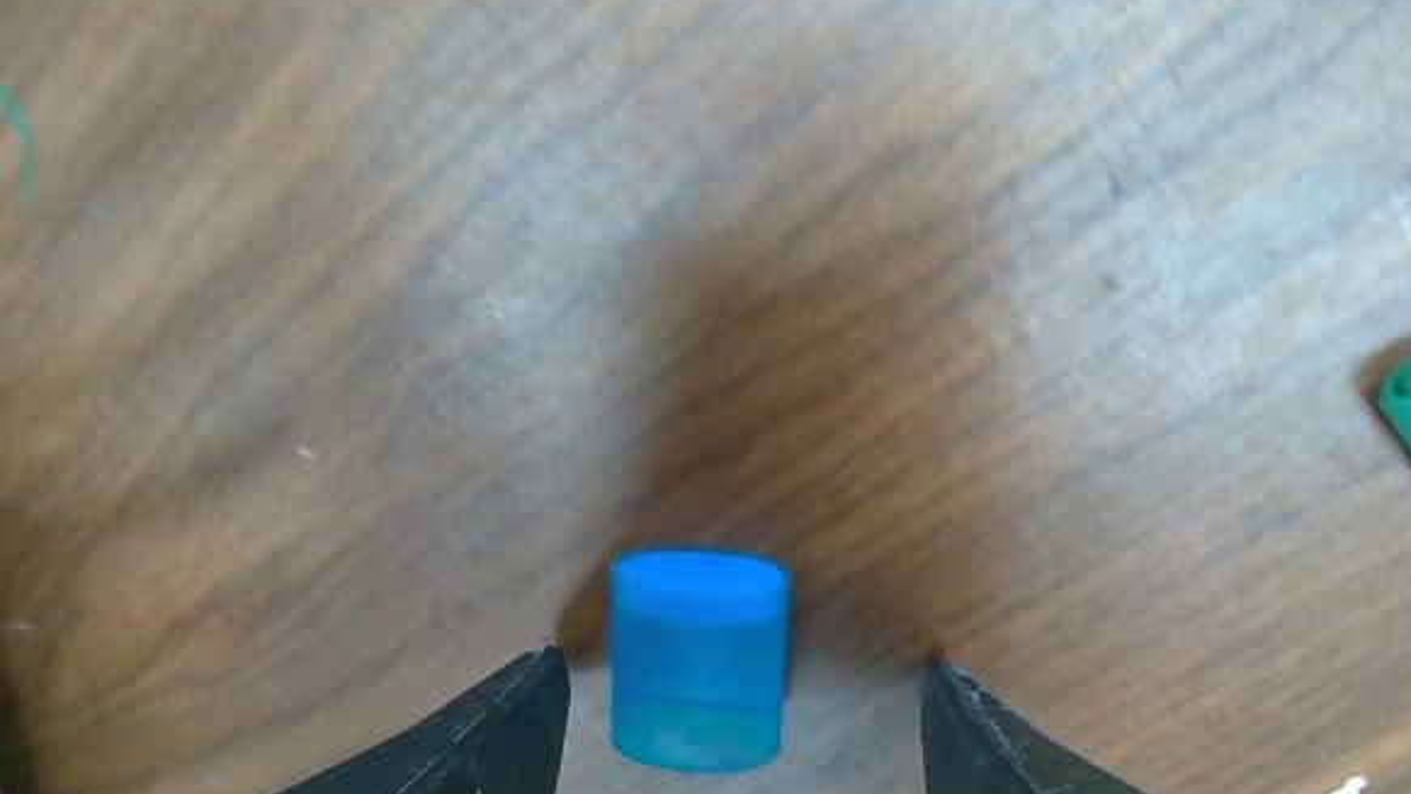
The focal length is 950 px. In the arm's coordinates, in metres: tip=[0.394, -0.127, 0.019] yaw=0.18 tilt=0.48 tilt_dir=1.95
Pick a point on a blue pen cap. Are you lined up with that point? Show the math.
Blue pen cap: at (698, 615)
Spot straight below the gripper: (740, 676)
Offset right in the picture: about -0.005 m
Offset up in the picture: about 0.013 m
Picture right, in the arm's axes = (cos(yaw), sin(yaw)) = (cos(0.18), sin(0.18)) = (0.984, 0.179)
Picture up, in the arm's axes = (-sin(yaw), cos(yaw)) = (-0.179, 0.984)
Move = offset right * picture right + offset up * picture up = -0.005 * (0.984, 0.179) + 0.013 * (-0.179, 0.984) = (-0.007, 0.012) m
New position = tip + move = (0.394, -0.127) + (-0.007, 0.012) = (0.387, -0.115) m
Distance to move = sqrt((-0.007)^2 + 0.012^2) = 0.014 m
Lined up (within 0.02 m)? 0.014 < 0.02, so yes
